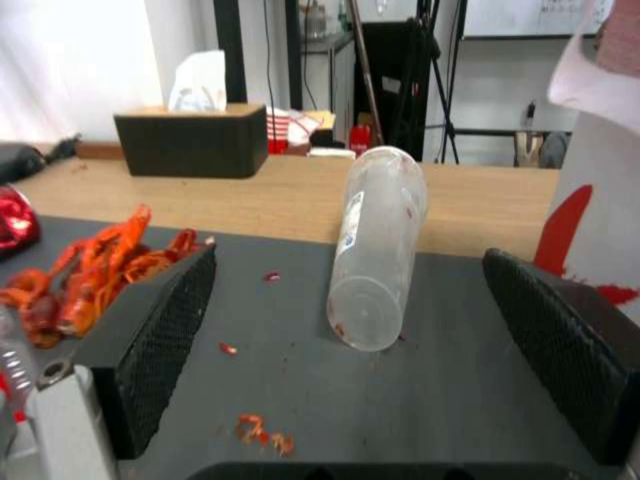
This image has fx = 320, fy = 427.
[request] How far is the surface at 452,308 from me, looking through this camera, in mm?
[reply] 293 millimetres.
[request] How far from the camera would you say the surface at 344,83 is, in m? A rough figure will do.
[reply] 1.91 metres.
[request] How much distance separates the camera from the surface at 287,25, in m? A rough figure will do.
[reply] 1.11 metres.
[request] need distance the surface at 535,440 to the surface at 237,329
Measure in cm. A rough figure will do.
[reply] 22 centimetres.
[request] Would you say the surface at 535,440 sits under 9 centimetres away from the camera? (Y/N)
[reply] N.
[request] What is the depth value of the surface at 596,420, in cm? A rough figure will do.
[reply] 7 centimetres.
